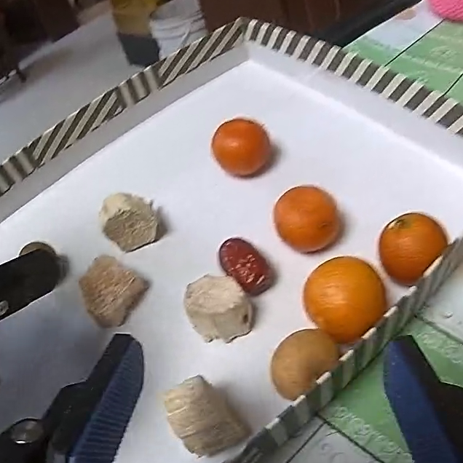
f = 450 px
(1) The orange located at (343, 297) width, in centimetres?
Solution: 3.0 centimetres
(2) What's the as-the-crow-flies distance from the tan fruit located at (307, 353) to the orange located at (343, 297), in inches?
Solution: Around 1.0 inches.
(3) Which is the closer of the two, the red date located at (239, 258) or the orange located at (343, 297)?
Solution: The orange is the nearer one.
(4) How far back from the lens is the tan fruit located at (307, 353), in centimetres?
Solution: 15.4 centimetres.
